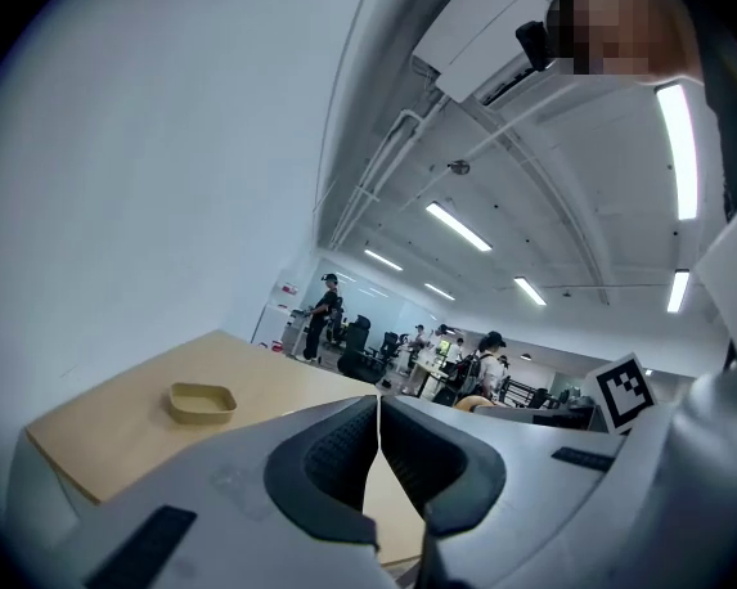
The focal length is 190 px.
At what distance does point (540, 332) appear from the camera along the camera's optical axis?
11.844ft

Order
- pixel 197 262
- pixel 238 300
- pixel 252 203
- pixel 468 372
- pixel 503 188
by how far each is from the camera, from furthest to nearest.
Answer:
pixel 503 188 → pixel 468 372 → pixel 238 300 → pixel 252 203 → pixel 197 262

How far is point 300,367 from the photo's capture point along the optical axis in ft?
3.176

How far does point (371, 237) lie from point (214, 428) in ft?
15.949

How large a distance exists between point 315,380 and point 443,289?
4.645 meters

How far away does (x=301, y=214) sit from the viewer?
1.699m

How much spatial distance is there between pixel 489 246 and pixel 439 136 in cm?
156.1

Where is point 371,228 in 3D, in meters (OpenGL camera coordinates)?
(0.062, 1.691, -4.814)

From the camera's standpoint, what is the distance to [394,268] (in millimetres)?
4947

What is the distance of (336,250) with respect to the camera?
475.8 cm

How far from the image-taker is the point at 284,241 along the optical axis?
1615mm

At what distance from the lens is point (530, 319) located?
152.22 inches

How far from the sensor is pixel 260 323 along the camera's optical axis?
1.921 meters

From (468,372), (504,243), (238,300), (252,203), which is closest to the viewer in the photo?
(252,203)

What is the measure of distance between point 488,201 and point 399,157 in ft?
5.695

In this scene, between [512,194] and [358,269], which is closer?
[512,194]

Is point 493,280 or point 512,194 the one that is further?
point 493,280

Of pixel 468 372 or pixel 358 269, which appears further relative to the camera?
pixel 358 269

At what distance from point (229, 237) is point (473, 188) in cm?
302.4

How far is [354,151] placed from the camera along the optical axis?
8.086 ft

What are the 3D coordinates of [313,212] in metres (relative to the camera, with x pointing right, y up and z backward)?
(-0.662, 0.982, -2.199)

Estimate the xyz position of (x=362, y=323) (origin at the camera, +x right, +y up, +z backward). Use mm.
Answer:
(-89, -399, -2643)

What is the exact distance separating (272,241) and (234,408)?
1144 mm
